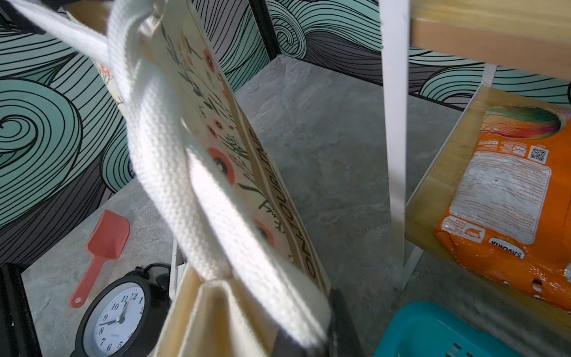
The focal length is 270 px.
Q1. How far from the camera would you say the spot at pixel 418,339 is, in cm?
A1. The range from the camera to the spot at pixel 418,339 is 25.0 cm.

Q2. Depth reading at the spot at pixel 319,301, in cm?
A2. The spot at pixel 319,301 lies at roughly 7.9 cm from the camera.

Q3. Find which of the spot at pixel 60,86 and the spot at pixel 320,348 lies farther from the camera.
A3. From the camera's viewpoint, the farther of the spot at pixel 60,86 and the spot at pixel 320,348 is the spot at pixel 60,86.

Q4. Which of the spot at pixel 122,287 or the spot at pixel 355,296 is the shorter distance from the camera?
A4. Measured from the camera, the closer of the spot at pixel 122,287 and the spot at pixel 355,296 is the spot at pixel 355,296.

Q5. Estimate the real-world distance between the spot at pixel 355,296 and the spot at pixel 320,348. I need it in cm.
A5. A string stretched from the spot at pixel 355,296 to the spot at pixel 320,348 would measure 31.9 cm.

